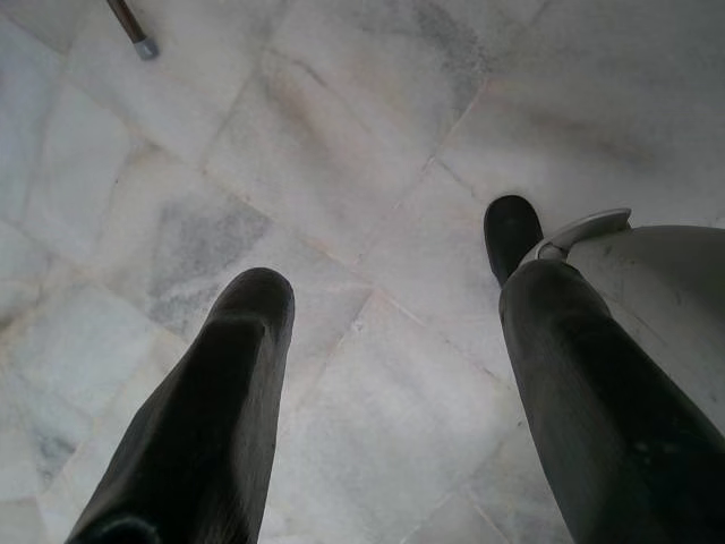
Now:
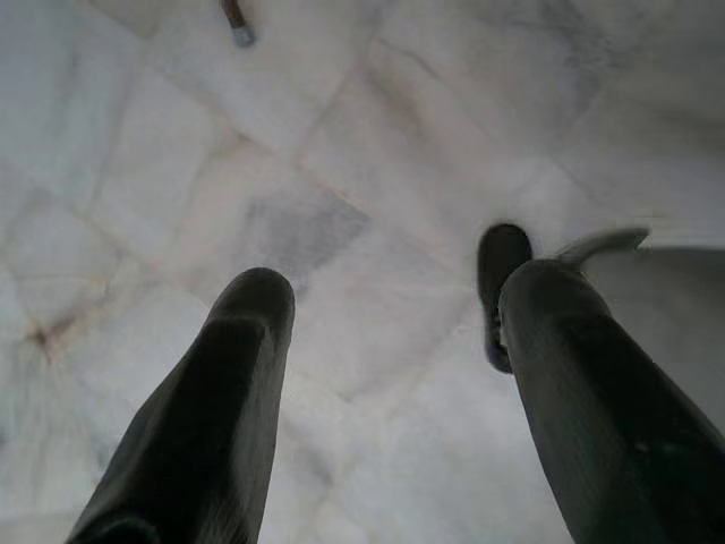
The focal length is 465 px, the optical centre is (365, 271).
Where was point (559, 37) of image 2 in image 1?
[436, 44]
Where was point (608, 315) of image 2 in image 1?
on the gripper
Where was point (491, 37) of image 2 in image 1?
[374, 45]
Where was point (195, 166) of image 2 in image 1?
[112, 173]
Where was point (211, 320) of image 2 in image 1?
on the gripper
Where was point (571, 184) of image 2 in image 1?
[453, 183]
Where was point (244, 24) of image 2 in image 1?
[144, 38]
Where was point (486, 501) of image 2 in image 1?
[389, 485]
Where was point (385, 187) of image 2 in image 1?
[283, 190]
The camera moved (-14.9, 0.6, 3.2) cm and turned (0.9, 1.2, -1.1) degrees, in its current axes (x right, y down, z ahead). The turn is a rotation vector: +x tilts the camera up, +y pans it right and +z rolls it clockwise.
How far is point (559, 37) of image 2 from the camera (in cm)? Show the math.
In image 1: (436, 44)
Lens distortion: small
Without the rotation = (436, 44) rotated by (-0.9, -1.2, 1.1) degrees = (430, 55)
Parallax in x = 430 - 559 = -129 px
Pixels from centre = 430 - 365 = 65 px
Depth = (focal length · move right - pixels from centre · move ahead) / parallax = (465 · (-14.9) - 65 · 3.2) / (-129) = (-6928.5 - 208) / (-129) = -7136.5 / (-129) = 55.3 cm
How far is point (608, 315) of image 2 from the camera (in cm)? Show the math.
In image 1: it moves with the camera, so can't triangulate
Estimated depth ≈ 7.8 cm
